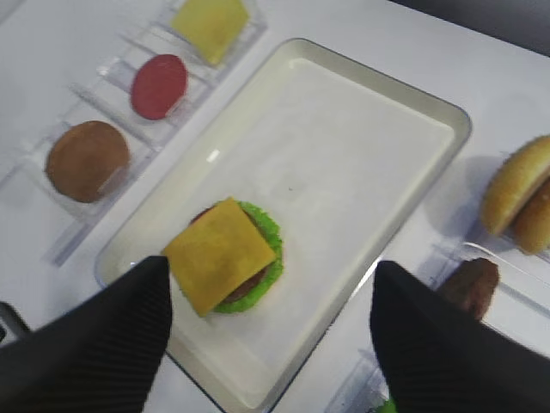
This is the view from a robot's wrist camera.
Imagine a barrier running down the right edge of the frame. Which would be nearer to it sideways, the bun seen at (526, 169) or the cheese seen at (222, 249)?
Answer:
The bun.
If a bug swapped left and right in a detector, which object would it wrongly call the right one, the cheese or the bun?
Answer:
The cheese.
If a level laser beam moves upward across the image from its bottom, which of the bun or the cheese does it cross first?
Answer:
The cheese.
To put the meat patty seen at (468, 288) at the image centre by turning the camera, should the camera turn right or left?
Answer:
Right.
For the meat patty to come late in a sideways sweep across the picture, which side should the sweep start on, left or right?
Answer:
Left.
A graduated filter darkens the photo progressively toward its bottom edge. Which of the bun or the cheese gets darkened more?
Answer:
The cheese.
